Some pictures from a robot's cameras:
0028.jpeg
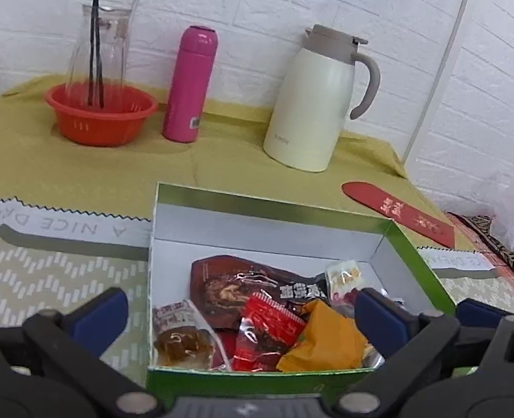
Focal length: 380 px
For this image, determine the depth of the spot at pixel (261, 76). Approximately 70.7 cm.
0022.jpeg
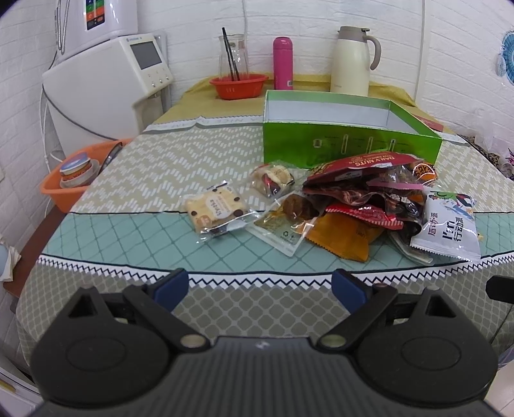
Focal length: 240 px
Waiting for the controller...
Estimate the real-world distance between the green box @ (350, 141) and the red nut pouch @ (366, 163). Approximately 8.2 cm.
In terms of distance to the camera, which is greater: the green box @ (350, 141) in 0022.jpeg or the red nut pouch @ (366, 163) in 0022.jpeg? The green box.
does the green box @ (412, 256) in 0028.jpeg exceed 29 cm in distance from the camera Yes.
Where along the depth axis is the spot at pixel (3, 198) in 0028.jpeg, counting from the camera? Approximately 36.5 cm.
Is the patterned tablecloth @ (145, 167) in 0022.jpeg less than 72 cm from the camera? Yes.
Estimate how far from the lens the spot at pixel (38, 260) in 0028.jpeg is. Approximately 31.4 cm.
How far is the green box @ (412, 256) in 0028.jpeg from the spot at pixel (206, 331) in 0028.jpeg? Approximately 24.7 cm.
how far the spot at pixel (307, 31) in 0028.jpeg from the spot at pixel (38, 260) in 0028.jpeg Approximately 58.3 cm.
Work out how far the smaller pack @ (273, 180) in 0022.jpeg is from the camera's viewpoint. Approximately 27.3 cm.
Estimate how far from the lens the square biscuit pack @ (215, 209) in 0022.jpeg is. Approximately 25.1 cm.
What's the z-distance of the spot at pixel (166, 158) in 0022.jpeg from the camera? Approximately 37.8 cm.
